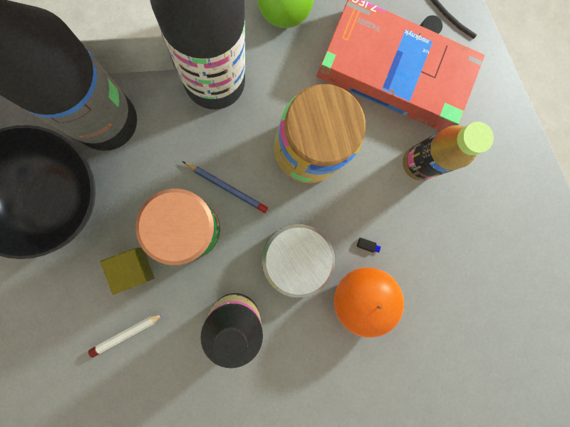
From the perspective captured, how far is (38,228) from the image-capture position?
19.56 inches

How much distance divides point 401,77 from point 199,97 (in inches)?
9.44

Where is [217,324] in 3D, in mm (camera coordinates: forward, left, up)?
(403, 63, -105)

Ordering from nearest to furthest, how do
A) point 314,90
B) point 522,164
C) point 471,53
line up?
point 314,90
point 471,53
point 522,164

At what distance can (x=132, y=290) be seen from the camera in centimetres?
50.8

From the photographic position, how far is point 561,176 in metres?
0.566

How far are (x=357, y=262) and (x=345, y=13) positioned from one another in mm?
301

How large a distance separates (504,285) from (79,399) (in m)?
0.535

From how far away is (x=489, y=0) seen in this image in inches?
59.02

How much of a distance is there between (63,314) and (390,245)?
0.399 meters

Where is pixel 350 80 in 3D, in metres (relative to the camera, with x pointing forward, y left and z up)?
(0.515, -0.079, 0.160)

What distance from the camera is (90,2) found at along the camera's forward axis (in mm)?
437

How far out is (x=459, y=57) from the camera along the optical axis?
0.521 m

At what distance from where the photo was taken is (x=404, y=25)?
1.695 ft

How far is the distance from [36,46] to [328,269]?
1.143ft

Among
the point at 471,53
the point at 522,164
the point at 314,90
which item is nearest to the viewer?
the point at 314,90

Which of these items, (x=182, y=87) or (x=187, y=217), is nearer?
(x=187, y=217)

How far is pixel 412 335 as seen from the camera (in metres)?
0.535

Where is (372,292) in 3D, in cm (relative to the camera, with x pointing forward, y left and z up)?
(46.2, -9.5, -8.5)

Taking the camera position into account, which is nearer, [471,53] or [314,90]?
[314,90]

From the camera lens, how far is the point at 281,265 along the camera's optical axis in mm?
491

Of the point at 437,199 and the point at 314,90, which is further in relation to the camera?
the point at 437,199
